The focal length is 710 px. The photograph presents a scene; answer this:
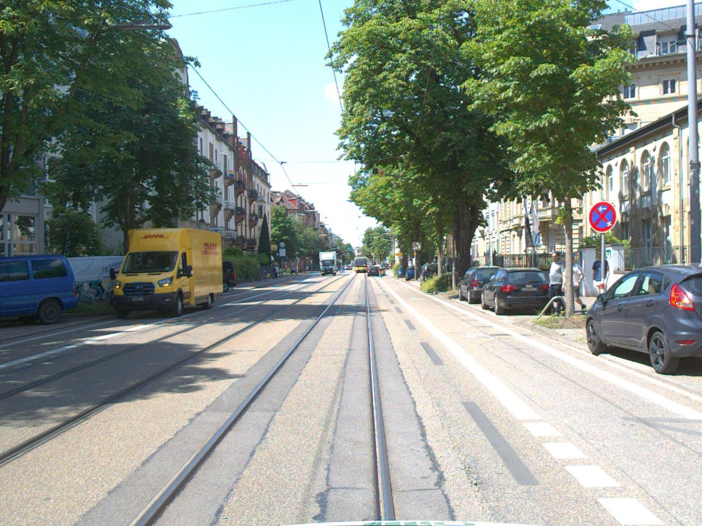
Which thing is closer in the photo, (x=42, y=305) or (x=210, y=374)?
(x=210, y=374)

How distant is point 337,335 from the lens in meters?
15.4

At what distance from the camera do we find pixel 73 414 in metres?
7.64

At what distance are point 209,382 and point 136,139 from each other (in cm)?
2470

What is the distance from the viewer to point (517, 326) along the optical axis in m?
17.6

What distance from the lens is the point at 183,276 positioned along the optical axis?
76.6 feet

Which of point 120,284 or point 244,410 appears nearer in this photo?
point 244,410

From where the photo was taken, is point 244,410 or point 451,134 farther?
point 451,134

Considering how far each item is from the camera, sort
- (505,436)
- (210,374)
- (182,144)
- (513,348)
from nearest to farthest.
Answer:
(505,436)
(210,374)
(513,348)
(182,144)

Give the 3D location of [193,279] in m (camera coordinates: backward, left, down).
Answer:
(-24.34, 5.36, 0.54)

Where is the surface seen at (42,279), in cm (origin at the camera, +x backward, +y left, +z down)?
(-2067, 880, 46)

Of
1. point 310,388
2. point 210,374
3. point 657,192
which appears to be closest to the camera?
point 310,388

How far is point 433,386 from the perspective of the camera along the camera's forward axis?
8.79 metres

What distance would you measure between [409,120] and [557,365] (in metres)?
28.0

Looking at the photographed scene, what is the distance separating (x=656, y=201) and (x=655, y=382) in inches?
1149

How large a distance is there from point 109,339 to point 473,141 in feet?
61.0

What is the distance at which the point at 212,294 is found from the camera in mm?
27297

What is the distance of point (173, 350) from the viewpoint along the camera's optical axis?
43.1 feet

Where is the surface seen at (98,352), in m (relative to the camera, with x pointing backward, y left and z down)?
(-13.21, 4.62, 1.56)

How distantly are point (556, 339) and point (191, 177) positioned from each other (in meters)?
24.5

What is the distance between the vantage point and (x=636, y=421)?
22.2ft

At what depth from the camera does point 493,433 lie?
6198 mm

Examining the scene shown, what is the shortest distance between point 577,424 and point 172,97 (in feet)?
104
